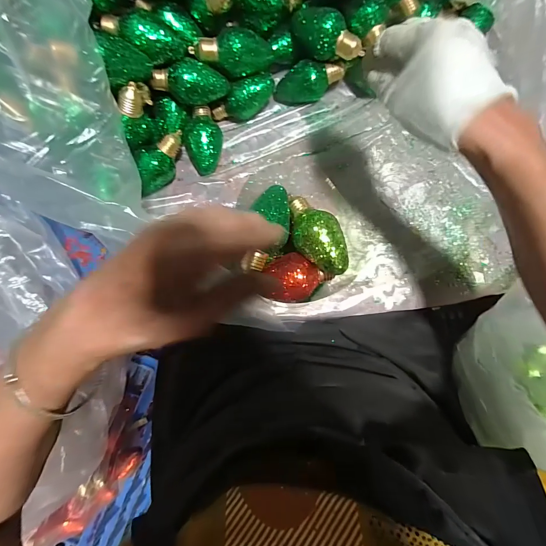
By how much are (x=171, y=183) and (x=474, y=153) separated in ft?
1.174

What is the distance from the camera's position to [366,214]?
1.386ft

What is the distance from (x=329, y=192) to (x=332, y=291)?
0.462 ft

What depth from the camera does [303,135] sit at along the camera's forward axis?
1.423 feet

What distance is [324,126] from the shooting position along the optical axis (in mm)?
437

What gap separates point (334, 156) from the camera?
0.432m

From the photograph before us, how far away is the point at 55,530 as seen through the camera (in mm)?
511

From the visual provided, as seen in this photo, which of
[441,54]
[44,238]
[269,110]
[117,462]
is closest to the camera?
[441,54]

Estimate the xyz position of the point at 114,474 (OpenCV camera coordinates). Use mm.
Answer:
(-309, 392, 597)

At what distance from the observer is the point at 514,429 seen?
29.3cm

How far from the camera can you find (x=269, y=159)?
427mm

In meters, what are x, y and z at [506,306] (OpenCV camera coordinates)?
(0.262, 0.037, 0.342)

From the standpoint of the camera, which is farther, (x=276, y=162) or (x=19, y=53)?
(x=276, y=162)

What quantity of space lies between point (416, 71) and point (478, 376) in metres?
0.297

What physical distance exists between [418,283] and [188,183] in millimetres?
346

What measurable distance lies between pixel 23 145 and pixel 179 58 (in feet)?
0.653

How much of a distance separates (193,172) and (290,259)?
215 millimetres

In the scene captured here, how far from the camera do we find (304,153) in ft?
1.416

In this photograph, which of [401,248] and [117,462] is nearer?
[401,248]

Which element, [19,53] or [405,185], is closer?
[19,53]

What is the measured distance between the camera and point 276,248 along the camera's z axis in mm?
319

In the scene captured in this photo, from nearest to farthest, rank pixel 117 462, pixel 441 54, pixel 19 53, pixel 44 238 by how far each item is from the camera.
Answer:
pixel 441 54 → pixel 19 53 → pixel 44 238 → pixel 117 462

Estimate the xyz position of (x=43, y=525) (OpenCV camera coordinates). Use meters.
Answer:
(-0.370, 0.406, 0.495)
